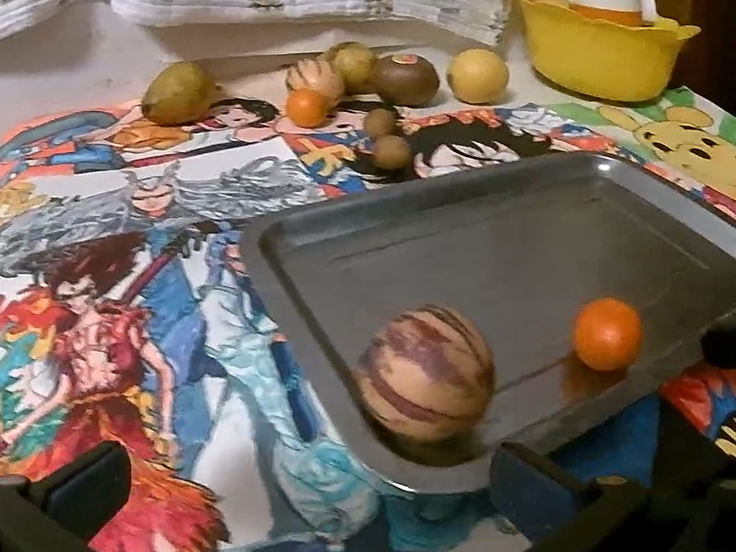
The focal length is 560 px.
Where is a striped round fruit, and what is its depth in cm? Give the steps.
Position in the image: (425, 372)
Edge pixels: (378, 331), (479, 425)
Span in the image = sqrt((479 - 378)^2 + (425 - 331)^2) = 138 px
Real span: about 4.9 cm
Depth = focal length * real span / span in the image = 560 * 4.9 / 138 = 19.9 cm
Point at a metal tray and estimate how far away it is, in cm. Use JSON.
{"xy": [686, 209], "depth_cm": 32.5}
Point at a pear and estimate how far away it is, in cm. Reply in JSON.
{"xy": [178, 91], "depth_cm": 45.7}
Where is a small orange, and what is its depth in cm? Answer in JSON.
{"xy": [607, 334], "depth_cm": 21.5}
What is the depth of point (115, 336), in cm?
26.5
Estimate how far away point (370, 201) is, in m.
0.337
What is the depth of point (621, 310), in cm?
21.9
